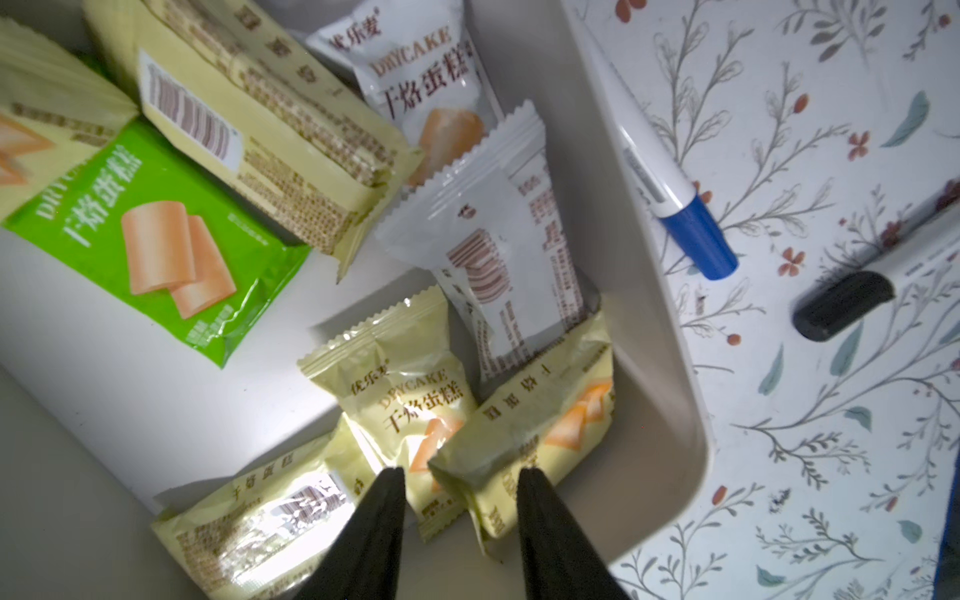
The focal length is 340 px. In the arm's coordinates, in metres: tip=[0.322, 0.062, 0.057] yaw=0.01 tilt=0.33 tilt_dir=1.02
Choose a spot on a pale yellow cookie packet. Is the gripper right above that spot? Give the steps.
Pale yellow cookie packet: pixel (545, 417)
Where the gripper would land: (464, 470)
Offset right in the picture ~ 0.027 m
Offset up in the picture ~ 0.012 m
Picture right, in the arm's axes = (cos(yaw), sin(yaw)) = (cos(0.01), sin(0.01)) = (1.000, 0.010)
Picture up, in the arm's axes = (-sin(yaw), cos(yaw)) = (-0.010, 1.000)
Move = offset right * picture right + offset up * picture up = 0.027 * (1.000, 0.010) + 0.012 * (-0.010, 1.000) = (0.027, 0.012) m
Target = tip + move = (0.322, 0.062) + (0.027, 0.012) = (0.349, 0.074) m
Distance to move = sqrt(0.027**2 + 0.012**2) = 0.030 m
Lined up (within 0.02 m)? 0.030 >= 0.02, so no
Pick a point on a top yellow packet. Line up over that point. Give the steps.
Top yellow packet: pixel (238, 94)
Where the gripper would land: (464, 470)
Offset right in the picture ~ -0.053 m
Offset up in the picture ~ 0.096 m
Picture right, in the arm's axes = (cos(yaw), sin(yaw)) = (cos(0.01), sin(0.01)) = (1.000, 0.010)
Picture up, in the arm's axes = (-sin(yaw), cos(yaw)) = (-0.010, 1.000)
Move = offset right * picture right + offset up * picture up = -0.053 * (1.000, 0.010) + 0.096 * (-0.010, 1.000) = (-0.054, 0.095) m
Target = tip + move = (0.322, 0.062) + (-0.054, 0.095) = (0.268, 0.157) m
Distance to move = sqrt((-0.054)**2 + 0.095**2) = 0.109 m
Lined up before moving (within 0.02 m)? 0.109 >= 0.02, so no
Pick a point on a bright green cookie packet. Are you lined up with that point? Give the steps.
Bright green cookie packet: pixel (135, 219)
Where the gripper would land: (464, 470)
Offset right in the picture ~ -0.090 m
Offset up in the picture ~ 0.069 m
Picture right, in the arm's axes = (cos(yaw), sin(yaw)) = (cos(0.01), sin(0.01)) = (1.000, 0.010)
Picture up, in the arm's axes = (-sin(yaw), cos(yaw)) = (-0.010, 1.000)
Move = offset right * picture right + offset up * picture up = -0.090 * (1.000, 0.010) + 0.069 * (-0.010, 1.000) = (-0.091, 0.068) m
Target = tip + move = (0.322, 0.062) + (-0.091, 0.068) = (0.231, 0.130) m
Distance to move = sqrt((-0.091)**2 + 0.068**2) = 0.114 m
Lined up (within 0.02 m)? 0.114 >= 0.02, so no
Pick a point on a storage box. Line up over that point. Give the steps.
Storage box: pixel (175, 421)
Where the gripper would land: (464, 470)
Offset right in the picture ~ -0.100 m
Offset up in the picture ~ 0.002 m
Picture right, in the arm's axes = (cos(yaw), sin(yaw)) = (cos(0.01), sin(0.01)) = (1.000, 0.010)
Picture up, in the arm's axes = (-sin(yaw), cos(yaw)) = (-0.010, 1.000)
Move = offset right * picture right + offset up * picture up = -0.100 * (1.000, 0.010) + 0.002 * (-0.010, 1.000) = (-0.100, 0.001) m
Target = tip + move = (0.322, 0.062) + (-0.100, 0.001) = (0.222, 0.063) m
Distance to move = sqrt((-0.100)**2 + 0.001**2) = 0.100 m
Lined up before moving (within 0.02 m)? 0.100 >= 0.02, so no
